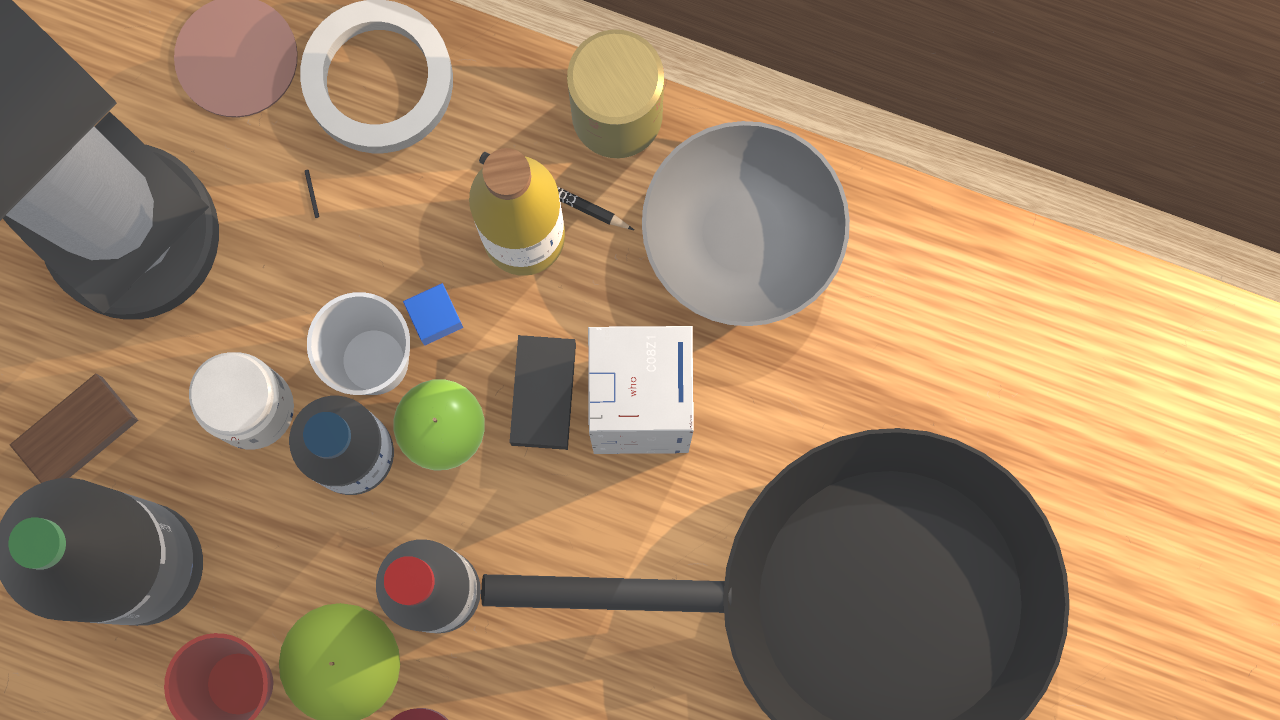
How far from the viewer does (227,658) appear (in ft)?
5.675

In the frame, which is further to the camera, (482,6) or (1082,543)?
(482,6)

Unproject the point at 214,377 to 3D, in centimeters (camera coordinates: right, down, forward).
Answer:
(-28.9, 1.2, 165.8)

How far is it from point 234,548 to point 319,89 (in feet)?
1.097

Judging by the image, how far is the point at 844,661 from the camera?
5.673 ft

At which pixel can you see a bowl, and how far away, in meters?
(745, 223), 1.767 meters

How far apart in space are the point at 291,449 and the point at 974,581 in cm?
49.0

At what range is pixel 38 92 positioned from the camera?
3.809 ft

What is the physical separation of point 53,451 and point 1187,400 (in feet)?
2.652

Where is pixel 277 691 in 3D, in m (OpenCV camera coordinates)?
(-0.257, 0.235, 1.731)

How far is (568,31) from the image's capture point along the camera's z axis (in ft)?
8.898

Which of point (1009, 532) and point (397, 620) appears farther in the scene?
point (1009, 532)

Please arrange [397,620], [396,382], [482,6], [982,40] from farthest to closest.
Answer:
[482,6] > [982,40] > [396,382] > [397,620]

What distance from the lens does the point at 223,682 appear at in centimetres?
172.8

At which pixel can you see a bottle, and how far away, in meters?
[97,555], 1.479 meters

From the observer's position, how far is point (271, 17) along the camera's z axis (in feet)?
5.860

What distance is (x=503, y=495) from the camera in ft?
5.734

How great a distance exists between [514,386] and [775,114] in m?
1.041

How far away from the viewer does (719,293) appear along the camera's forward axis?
1.754 m
